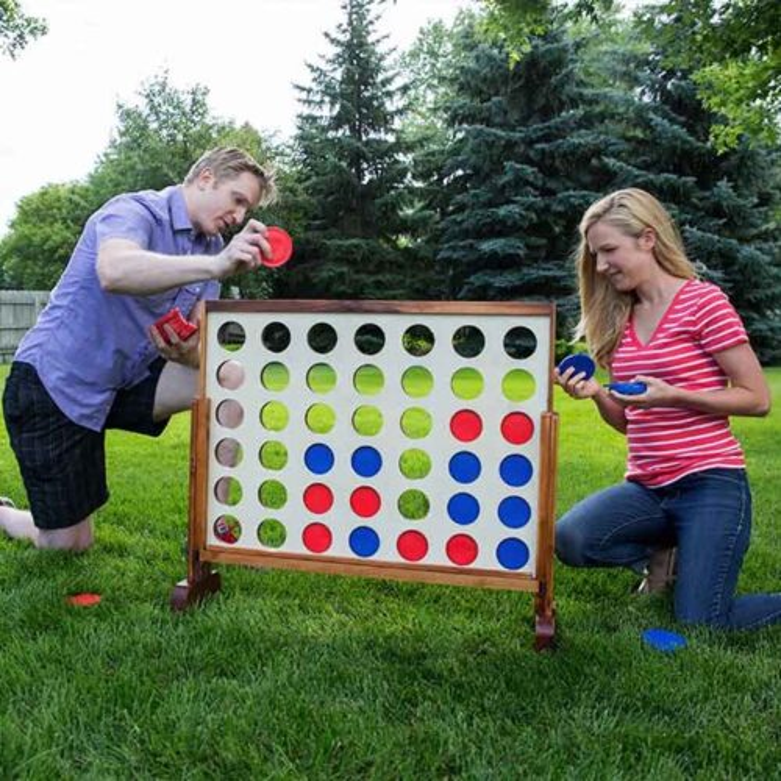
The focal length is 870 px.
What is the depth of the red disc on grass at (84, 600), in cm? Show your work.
Edge pixels: (67, 600), (101, 599)
True size ≈ 10.3 cm
Apparent size = √((101 - 67)² + (600 - 599)²) = 34 px
Distance from the camera = focal length · true size / apparent size = 870 · 10.3 / 34 = 263.6 cm
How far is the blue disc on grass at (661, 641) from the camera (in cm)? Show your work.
Edge pixels: (642, 636), (686, 645)
True size ≈ 12.2 cm
Apparent size = √((686 - 642)² + (645 - 636)²) = 45 px
Distance from the camera = focal length · true size / apparent size = 870 · 12.2 / 45 = 235.9 cm
